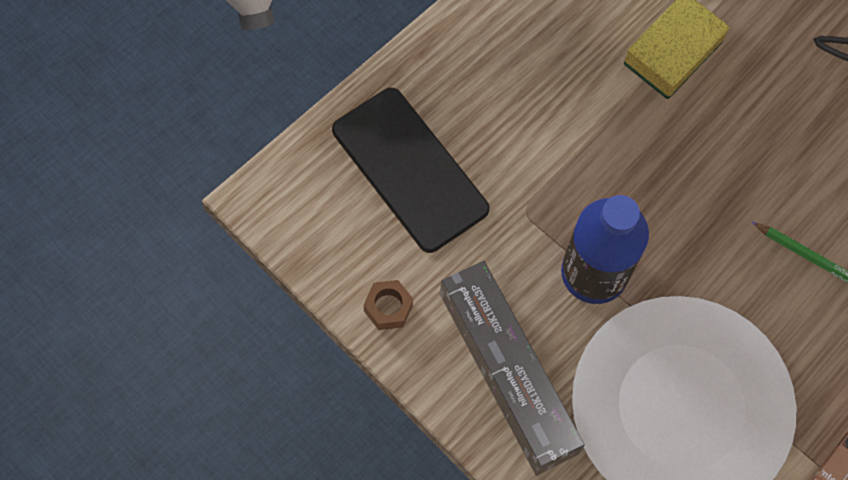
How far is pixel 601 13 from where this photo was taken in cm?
143.7

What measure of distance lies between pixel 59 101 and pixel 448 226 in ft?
3.721

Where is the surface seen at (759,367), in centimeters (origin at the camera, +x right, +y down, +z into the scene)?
(29.6, 11.2, 130.5)

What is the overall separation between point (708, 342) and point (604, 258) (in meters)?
0.154

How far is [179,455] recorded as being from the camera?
6.931 ft

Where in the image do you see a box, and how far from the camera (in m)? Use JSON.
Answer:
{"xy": [510, 368], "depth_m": 1.269}

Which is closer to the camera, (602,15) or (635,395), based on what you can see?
(635,395)

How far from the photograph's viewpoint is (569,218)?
1.359 m

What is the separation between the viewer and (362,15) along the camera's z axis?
2.366 metres

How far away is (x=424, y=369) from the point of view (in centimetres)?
130.9

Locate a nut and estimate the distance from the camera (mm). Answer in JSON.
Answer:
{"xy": [390, 290], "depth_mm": 1317}

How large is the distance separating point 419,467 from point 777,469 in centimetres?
91.2

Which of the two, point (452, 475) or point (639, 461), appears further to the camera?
point (452, 475)

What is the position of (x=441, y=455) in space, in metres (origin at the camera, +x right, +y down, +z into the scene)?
(0.025, 0.309, 2.126)

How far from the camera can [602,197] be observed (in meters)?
1.368

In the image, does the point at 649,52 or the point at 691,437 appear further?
the point at 649,52

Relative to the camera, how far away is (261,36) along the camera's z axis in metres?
2.346

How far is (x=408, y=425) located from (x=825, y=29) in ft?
3.089

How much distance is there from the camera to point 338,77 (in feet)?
7.633
